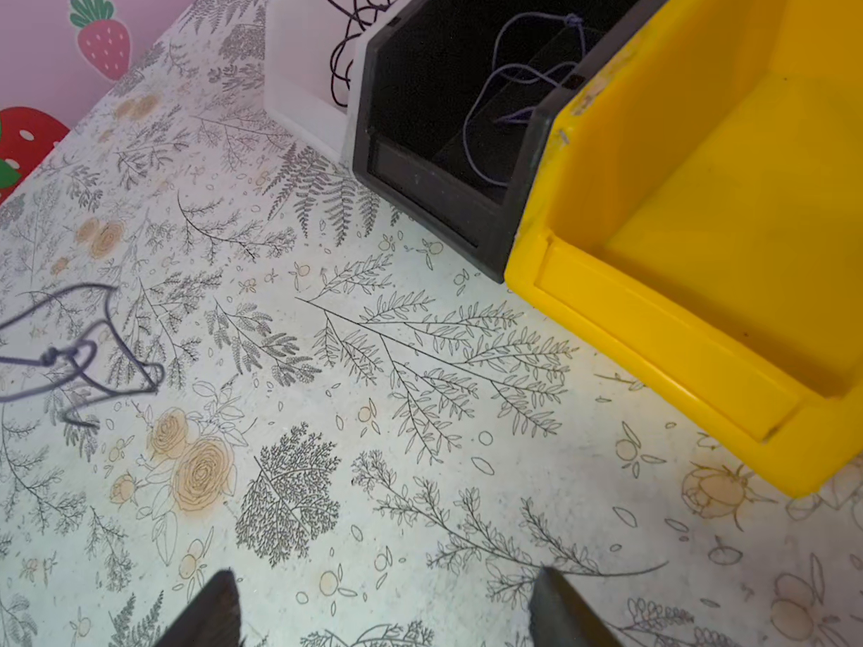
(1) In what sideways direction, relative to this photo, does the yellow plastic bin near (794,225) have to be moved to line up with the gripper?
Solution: Left.
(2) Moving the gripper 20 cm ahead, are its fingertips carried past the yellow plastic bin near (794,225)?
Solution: Yes.
